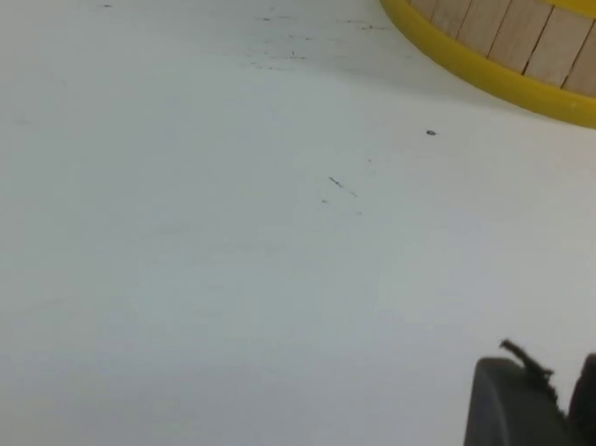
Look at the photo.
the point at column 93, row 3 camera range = 0.39 meters
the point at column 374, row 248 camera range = 0.30 meters
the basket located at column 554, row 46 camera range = 0.37 meters
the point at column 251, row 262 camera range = 0.28 meters
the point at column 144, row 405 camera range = 0.23 meters
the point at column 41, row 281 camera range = 0.26 meters
